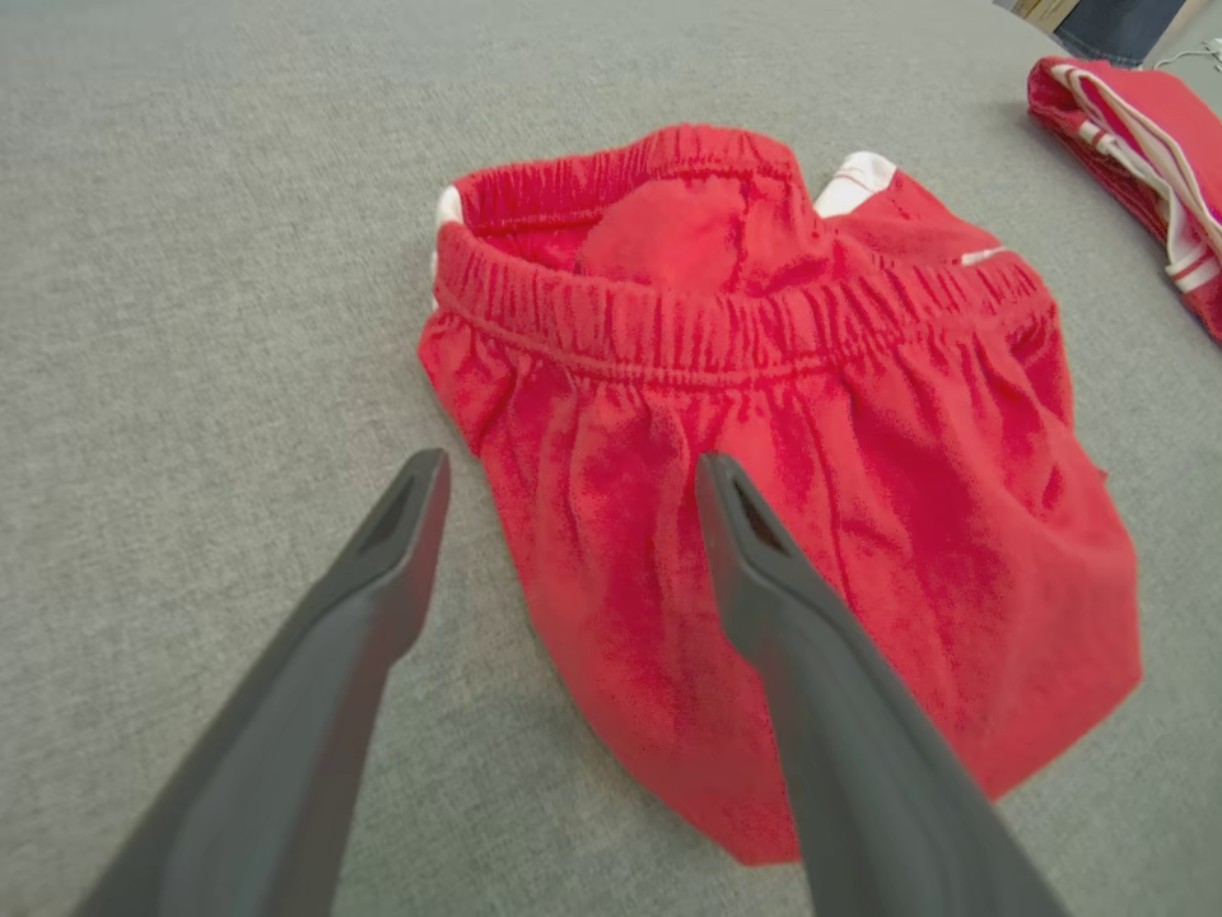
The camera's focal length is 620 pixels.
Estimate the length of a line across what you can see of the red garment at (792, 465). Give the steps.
True span ≈ 14.3 cm
Opposite edges: (512, 555), (1068, 378)
Apparent span = √((1068 - 512)² + (555 - 378)²) = 583 px
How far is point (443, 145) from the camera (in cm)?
20.9
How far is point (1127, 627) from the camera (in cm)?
11.8
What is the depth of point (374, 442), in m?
0.153
